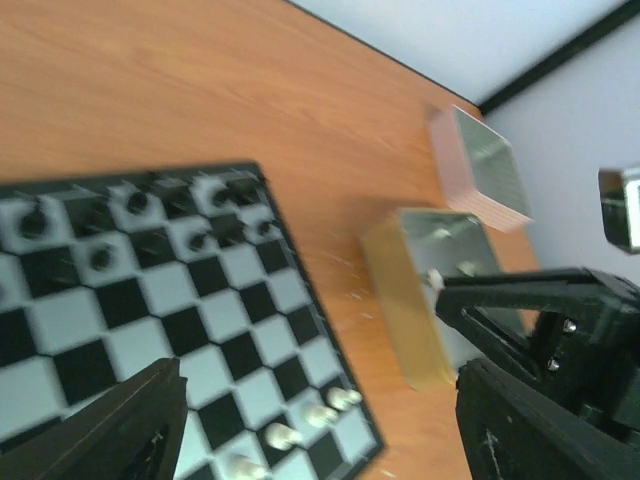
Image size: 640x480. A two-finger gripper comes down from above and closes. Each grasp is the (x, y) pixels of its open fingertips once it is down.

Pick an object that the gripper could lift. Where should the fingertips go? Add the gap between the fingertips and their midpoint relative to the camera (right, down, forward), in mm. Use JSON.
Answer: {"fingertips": [[116, 186], [160, 209]], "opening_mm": 32, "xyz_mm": [-124, -30, 271]}

